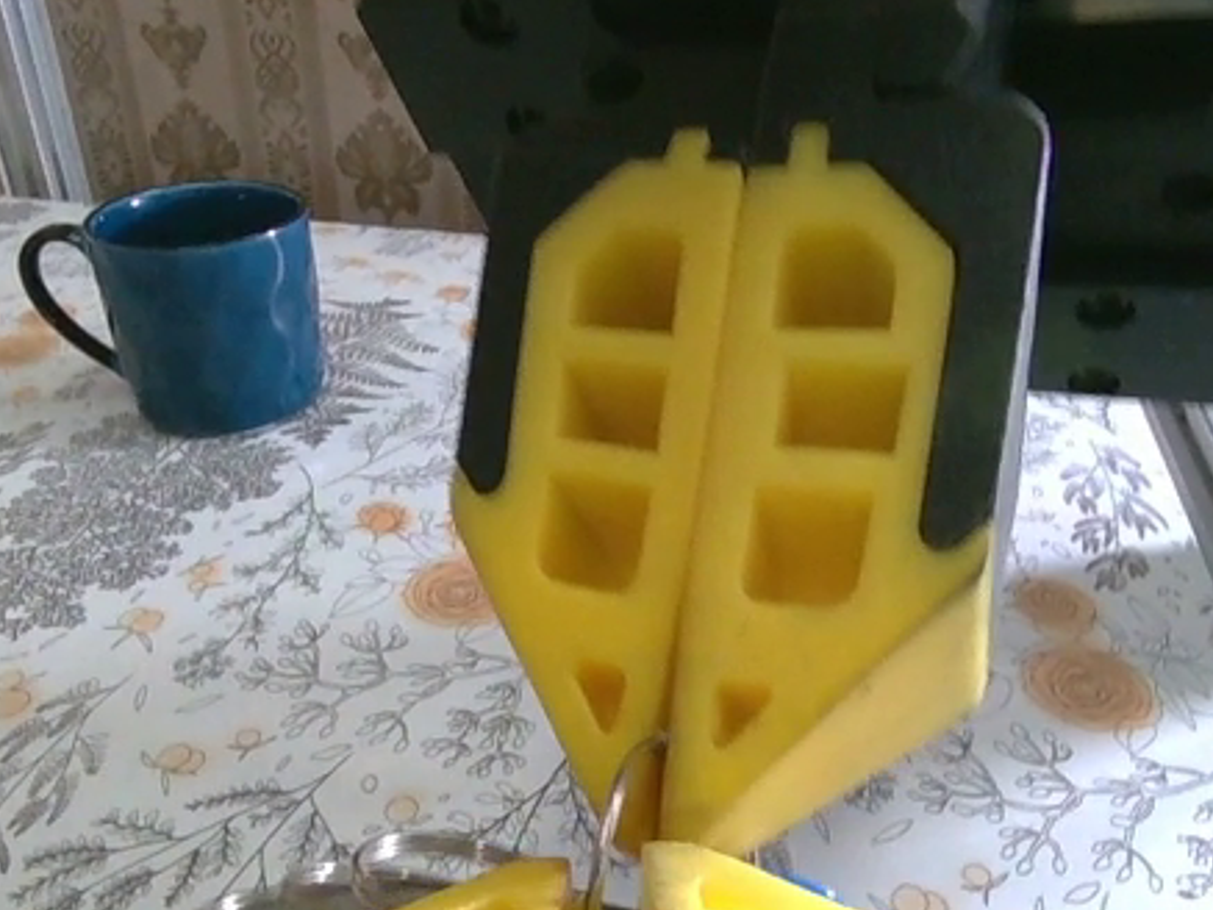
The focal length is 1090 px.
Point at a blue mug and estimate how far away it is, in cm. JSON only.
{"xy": [217, 301], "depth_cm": 41.9}
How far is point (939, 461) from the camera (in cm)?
9.0
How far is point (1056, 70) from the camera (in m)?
0.119
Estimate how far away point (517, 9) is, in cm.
11.7
